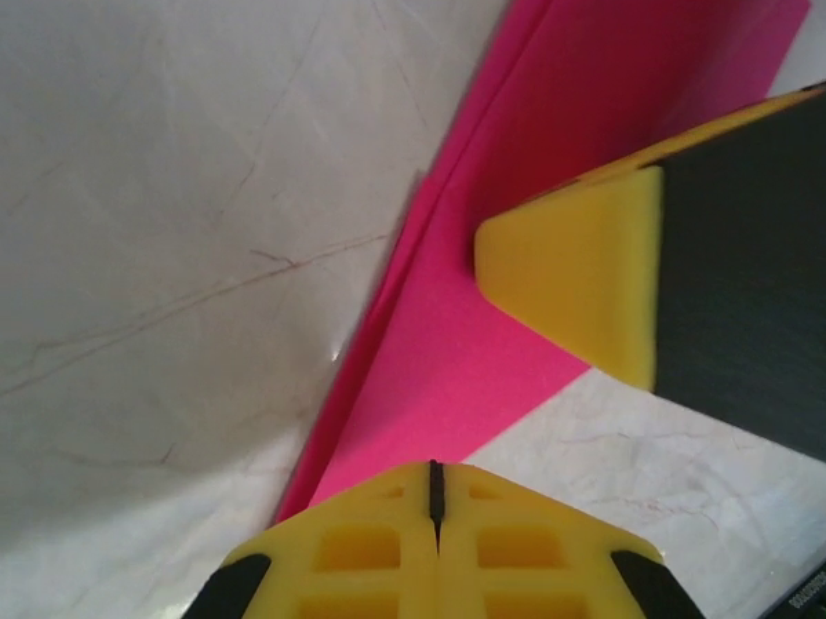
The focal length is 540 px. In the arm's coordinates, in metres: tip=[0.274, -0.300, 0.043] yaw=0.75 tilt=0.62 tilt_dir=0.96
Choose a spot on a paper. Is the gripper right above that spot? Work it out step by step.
Paper: at (614, 54)
Spot straight below the gripper: (369, 429)
Offset right in the picture ≈ 0.062 m
Offset up in the picture ≈ 0.074 m
Picture right, in the arm's axes = (cos(yaw), sin(yaw)) = (cos(0.75), sin(0.75)) = (0.732, 0.682)
Picture up, in the arm's axes = (-sin(yaw), cos(yaw)) = (-0.682, 0.732)
Move = offset right · picture right + offset up · picture up = 0.062 · (0.732, 0.682) + 0.074 · (-0.682, 0.732) = (-0.005, 0.096) m
New position = tip + move = (0.274, -0.300) + (-0.005, 0.096) = (0.269, -0.204) m
Distance to move = √((-0.005)² + 0.096²) = 0.096 m
Lined up (within 0.02 m)? 0.096 ≥ 0.02, so no
